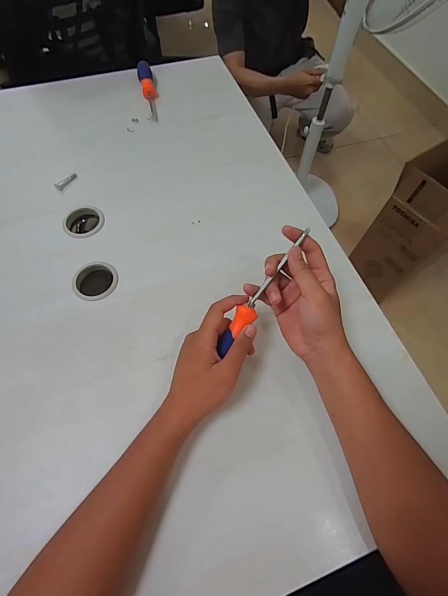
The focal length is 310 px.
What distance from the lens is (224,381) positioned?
342mm

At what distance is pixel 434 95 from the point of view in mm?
1646

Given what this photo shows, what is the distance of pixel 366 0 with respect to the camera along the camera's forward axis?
2.557 ft

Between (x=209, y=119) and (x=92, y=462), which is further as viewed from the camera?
(x=209, y=119)

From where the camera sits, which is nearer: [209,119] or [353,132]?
[209,119]

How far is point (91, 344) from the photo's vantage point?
434mm

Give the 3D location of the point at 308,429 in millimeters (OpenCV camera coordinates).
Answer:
(108, 168, 390)

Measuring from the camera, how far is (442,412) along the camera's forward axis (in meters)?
0.399

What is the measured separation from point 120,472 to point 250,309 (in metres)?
0.228

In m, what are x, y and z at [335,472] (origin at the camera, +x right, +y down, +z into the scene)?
(0.135, 0.212, 0.369)

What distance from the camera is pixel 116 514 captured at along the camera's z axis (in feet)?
0.984

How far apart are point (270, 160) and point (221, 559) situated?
59.2 centimetres

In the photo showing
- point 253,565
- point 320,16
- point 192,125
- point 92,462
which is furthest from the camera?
point 320,16

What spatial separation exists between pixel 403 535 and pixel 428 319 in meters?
1.230

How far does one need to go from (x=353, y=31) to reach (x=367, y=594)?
4.001ft

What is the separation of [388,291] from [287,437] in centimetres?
89.9

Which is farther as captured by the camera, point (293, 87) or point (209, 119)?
point (293, 87)

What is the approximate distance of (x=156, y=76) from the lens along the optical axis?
2.217 feet

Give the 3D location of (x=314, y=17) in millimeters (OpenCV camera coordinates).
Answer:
(368, -1142, 1242)

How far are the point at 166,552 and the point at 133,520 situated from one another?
0.224 feet

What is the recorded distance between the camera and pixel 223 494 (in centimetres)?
35.8

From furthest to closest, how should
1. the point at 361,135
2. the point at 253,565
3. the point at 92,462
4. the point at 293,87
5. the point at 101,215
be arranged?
the point at 361,135 → the point at 293,87 → the point at 101,215 → the point at 92,462 → the point at 253,565

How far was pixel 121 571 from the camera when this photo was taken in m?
0.293
